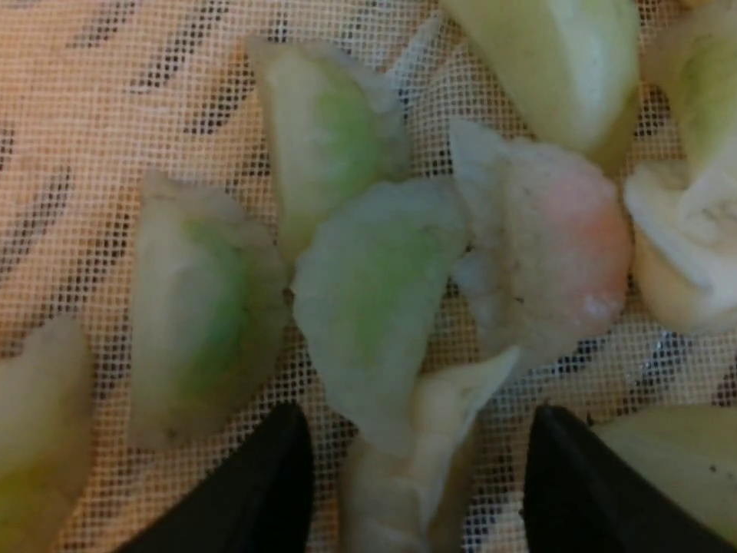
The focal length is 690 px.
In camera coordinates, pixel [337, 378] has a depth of 108 mm.
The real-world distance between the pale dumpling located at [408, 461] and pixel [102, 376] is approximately 58 mm.
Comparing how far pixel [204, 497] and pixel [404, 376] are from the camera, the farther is pixel [404, 376].
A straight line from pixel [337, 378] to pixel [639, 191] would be 60 mm long.
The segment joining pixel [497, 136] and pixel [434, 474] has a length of 60 mm.
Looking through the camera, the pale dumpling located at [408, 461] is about 108 mm away.
